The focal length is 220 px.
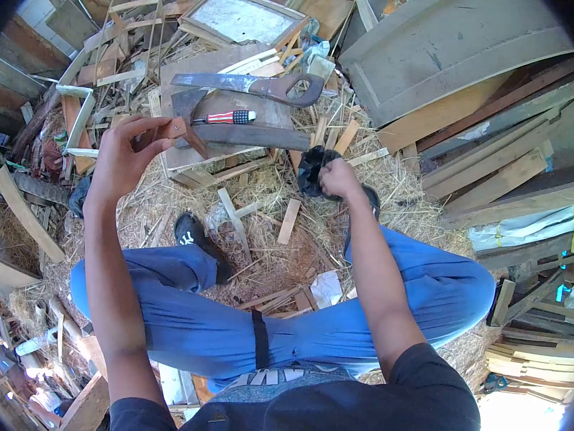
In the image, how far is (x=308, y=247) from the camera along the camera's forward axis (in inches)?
29.42

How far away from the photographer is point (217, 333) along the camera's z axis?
33.7 centimetres

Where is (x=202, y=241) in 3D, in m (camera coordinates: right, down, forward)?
(-0.270, 0.081, 0.672)

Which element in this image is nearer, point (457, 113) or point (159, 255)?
point (159, 255)

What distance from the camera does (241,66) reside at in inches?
16.66

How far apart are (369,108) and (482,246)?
33.21 inches

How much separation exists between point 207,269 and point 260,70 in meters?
0.525

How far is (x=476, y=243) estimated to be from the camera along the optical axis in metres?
0.761

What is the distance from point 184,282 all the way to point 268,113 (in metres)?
0.457

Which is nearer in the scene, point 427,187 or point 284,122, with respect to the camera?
point 284,122

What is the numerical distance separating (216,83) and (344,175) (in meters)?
0.356

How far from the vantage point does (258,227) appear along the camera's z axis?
2.335 feet

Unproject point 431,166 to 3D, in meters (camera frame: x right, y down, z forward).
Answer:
(0.586, -0.204, 0.746)

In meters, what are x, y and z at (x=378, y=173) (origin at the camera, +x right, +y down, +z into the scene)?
(0.338, -0.157, 0.755)

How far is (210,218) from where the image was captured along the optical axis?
27.82 inches

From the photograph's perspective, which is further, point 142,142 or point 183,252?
point 183,252

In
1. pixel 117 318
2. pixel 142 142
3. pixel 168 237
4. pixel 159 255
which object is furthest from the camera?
pixel 168 237

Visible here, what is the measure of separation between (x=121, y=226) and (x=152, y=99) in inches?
20.81

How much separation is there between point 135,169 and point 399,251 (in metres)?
0.571

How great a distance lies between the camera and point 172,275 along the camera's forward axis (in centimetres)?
45.8

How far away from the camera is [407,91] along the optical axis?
1.892ft

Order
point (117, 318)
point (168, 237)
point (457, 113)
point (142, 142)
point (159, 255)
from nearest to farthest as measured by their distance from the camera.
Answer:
point (117, 318) < point (142, 142) < point (159, 255) < point (457, 113) < point (168, 237)

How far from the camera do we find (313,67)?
709 mm
